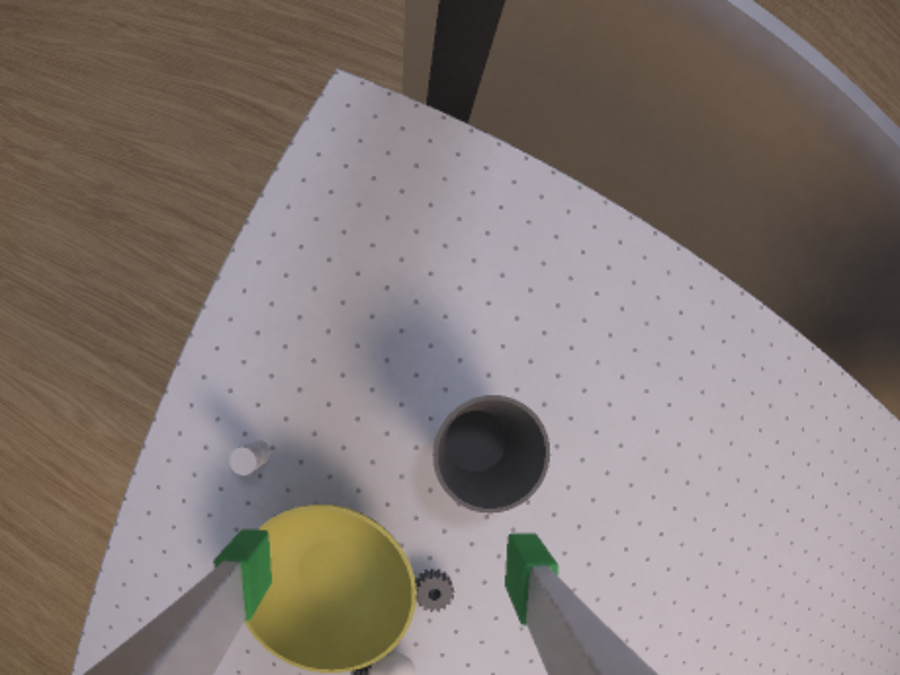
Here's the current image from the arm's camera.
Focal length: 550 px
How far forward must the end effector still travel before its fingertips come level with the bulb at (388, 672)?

Around 21.4 centimetres to go.

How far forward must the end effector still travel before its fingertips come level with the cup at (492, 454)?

Around 24.5 centimetres to go.

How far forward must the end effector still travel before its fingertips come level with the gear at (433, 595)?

Around 23.6 centimetres to go.

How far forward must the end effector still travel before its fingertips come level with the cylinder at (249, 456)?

Around 20.0 centimetres to go.

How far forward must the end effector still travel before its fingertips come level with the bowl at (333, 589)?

Around 23.9 centimetres to go.

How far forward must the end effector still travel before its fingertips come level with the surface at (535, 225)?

Around 25.6 centimetres to go.

